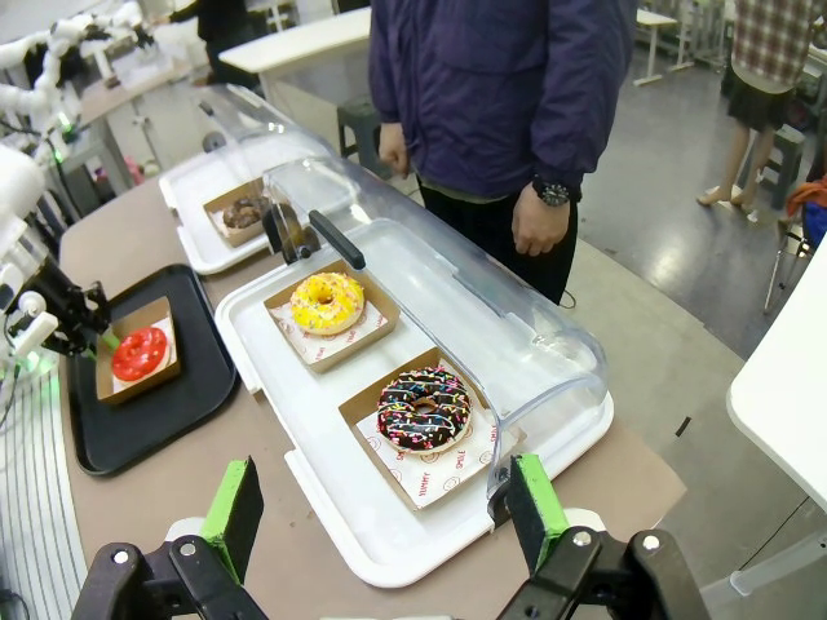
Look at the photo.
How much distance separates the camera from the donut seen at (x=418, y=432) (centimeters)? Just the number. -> 43.5
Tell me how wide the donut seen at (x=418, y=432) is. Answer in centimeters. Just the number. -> 9.1
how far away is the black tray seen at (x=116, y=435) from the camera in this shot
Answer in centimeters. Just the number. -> 51.3
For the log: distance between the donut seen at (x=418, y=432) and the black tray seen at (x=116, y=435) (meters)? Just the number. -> 0.402
